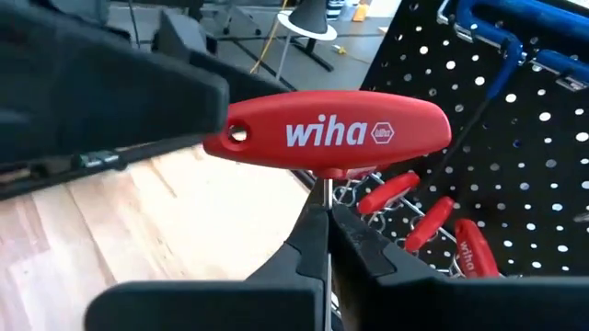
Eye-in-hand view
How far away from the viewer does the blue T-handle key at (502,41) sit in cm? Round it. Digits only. 19
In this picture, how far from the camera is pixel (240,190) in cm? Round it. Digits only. 56
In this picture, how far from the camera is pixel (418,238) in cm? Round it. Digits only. 23
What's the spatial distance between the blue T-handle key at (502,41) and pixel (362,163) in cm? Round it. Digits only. 17
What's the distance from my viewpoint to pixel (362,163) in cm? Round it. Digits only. 9
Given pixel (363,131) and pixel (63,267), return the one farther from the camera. pixel (63,267)
